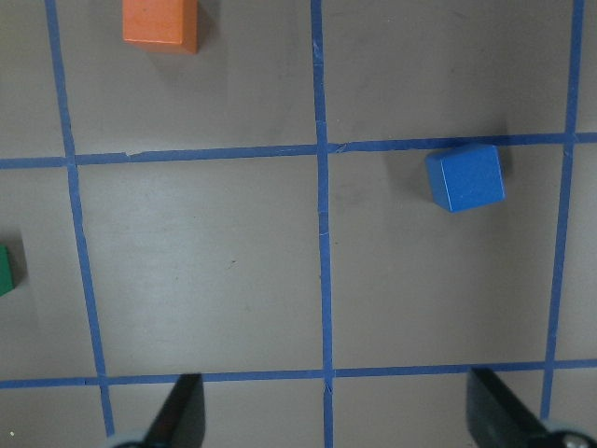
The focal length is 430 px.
depth of pixel (192, 217):
43 cm
line length pixel (49, 170) to pixel (192, 217):
15 cm
pixel (330, 359) distance from viewpoint:
46 cm
estimated depth of pixel (206, 54):
40 cm
camera depth of pixel (320, 337):
46 cm
